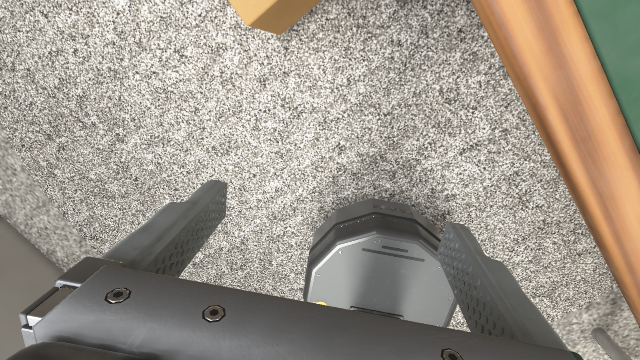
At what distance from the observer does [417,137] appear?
1.104 m

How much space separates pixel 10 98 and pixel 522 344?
5.485 ft

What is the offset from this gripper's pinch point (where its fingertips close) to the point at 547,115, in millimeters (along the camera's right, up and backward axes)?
(242, 90, -184)

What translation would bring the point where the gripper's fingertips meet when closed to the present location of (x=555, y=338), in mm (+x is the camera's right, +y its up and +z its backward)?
(62, -27, 69)

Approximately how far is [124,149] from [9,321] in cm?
79.8

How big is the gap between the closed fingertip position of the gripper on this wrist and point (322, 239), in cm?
94.6

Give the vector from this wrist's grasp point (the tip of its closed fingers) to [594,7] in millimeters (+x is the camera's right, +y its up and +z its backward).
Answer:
(252, 183, -137)

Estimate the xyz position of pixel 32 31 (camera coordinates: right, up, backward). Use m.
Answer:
(-0.986, 0.509, -1.089)

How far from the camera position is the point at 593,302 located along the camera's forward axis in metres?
1.282

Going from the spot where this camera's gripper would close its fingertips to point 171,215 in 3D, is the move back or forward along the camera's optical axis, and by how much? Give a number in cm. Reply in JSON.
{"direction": "back", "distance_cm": 4.1}

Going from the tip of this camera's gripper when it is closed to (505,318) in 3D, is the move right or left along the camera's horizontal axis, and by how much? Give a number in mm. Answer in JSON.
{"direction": "right", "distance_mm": 51}

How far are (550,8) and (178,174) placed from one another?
3.997 feet

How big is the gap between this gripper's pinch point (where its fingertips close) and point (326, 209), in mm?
1078

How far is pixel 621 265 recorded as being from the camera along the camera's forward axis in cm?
40.5

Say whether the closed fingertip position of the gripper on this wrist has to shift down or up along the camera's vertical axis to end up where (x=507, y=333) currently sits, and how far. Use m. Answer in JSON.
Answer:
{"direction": "down", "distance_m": 0.027}

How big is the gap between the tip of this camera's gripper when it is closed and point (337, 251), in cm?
85.9

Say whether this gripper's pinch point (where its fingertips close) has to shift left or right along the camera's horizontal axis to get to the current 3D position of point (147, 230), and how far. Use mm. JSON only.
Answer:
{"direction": "left", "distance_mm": 67}

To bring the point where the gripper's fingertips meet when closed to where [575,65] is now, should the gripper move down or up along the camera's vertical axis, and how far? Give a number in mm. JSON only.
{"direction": "up", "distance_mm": 137}

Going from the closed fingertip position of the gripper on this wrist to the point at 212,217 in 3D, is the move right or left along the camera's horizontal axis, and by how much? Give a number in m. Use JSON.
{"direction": "left", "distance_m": 0.056}

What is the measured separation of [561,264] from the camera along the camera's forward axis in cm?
123.3
